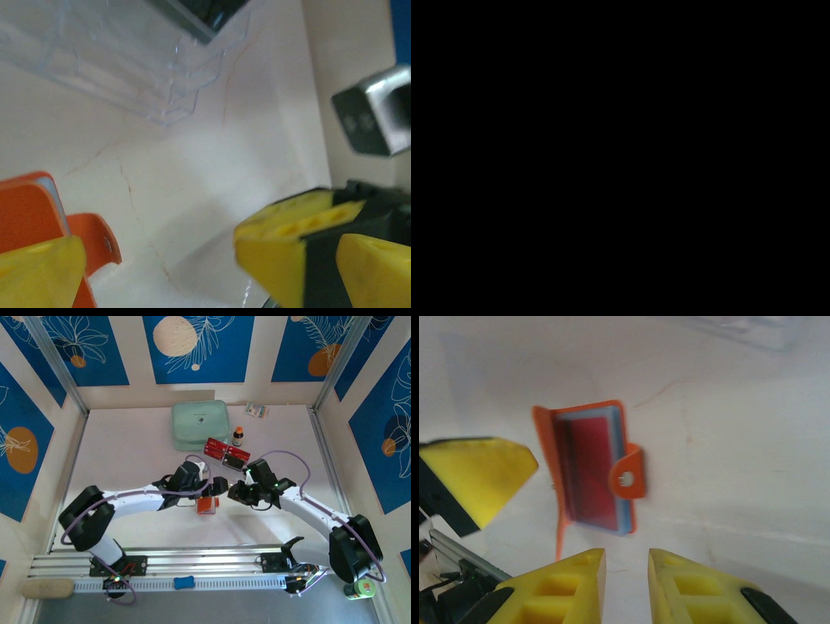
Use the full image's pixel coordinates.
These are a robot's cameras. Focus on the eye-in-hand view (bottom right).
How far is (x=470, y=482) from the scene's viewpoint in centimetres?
14.5

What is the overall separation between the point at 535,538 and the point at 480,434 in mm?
154

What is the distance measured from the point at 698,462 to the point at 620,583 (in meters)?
0.134

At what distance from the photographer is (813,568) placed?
0.125 meters

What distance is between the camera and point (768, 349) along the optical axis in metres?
0.115

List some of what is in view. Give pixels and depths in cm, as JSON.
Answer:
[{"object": "card holder", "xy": [589, 470], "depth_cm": 20.7}]

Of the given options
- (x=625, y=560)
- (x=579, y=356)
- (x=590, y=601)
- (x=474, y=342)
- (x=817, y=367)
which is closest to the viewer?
(x=590, y=601)

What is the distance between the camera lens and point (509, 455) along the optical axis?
139 mm

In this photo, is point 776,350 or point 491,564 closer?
point 776,350

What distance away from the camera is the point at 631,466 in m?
0.164

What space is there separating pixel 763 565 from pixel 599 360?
167 mm

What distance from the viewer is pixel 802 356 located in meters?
0.108

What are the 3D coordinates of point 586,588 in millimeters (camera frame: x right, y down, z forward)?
(-9, 31, 65)

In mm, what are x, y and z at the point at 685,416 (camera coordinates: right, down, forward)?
(36, -31, 148)

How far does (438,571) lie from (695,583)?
768 millimetres

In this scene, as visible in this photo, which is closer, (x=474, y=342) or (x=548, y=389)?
(x=548, y=389)

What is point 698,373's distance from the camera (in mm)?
138

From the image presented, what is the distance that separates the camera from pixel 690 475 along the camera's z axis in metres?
0.155
